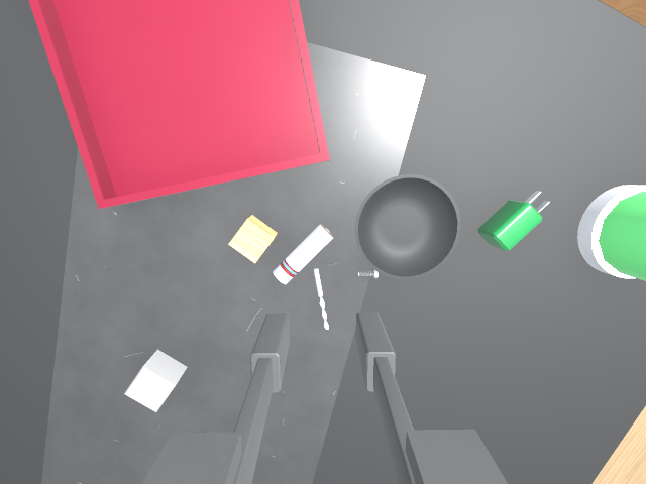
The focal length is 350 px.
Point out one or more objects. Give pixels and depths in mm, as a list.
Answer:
- bolt (368, 273): 344 mm
- battery (303, 254): 326 mm
- cube (155, 380): 328 mm
- block (252, 238): 310 mm
- tray (183, 91): 309 mm
- plug (512, 223): 310 mm

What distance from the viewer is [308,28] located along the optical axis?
0.306m

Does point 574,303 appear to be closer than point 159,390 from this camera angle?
No

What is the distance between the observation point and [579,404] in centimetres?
38.8

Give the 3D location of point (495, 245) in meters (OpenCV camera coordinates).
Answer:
(0.162, 0.003, 0.331)

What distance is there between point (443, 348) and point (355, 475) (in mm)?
178

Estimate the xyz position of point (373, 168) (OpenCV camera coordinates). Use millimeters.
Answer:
(48, -69, 330)

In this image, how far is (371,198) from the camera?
31.8 centimetres

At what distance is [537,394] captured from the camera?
384 millimetres

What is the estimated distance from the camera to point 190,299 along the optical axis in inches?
13.78

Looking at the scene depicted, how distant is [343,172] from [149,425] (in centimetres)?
33.4

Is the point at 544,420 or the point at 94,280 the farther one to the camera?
the point at 544,420

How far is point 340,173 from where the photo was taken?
330 millimetres

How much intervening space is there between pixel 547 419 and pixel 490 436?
0.066 m

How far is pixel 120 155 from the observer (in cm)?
31.8

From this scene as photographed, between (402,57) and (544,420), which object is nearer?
(402,57)

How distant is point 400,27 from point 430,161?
0.391 ft

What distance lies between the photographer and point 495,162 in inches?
13.13
